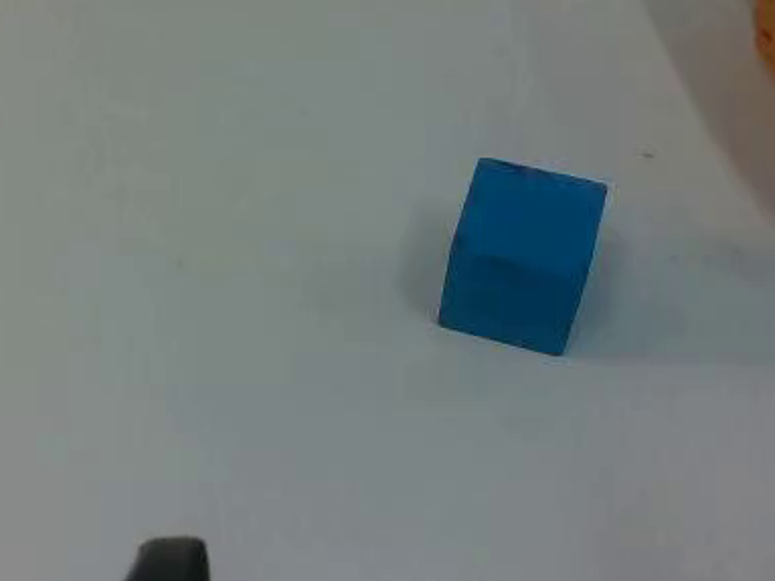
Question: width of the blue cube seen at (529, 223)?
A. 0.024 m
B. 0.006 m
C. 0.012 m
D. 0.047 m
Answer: D

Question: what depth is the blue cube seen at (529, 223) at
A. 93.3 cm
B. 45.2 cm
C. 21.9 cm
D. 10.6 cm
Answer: B

